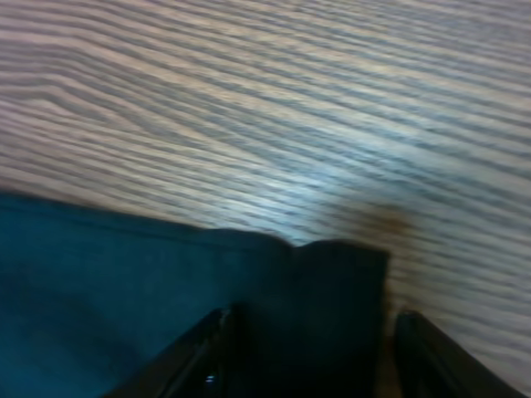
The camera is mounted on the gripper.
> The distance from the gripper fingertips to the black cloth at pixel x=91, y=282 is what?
About 2.8 in straight-line.
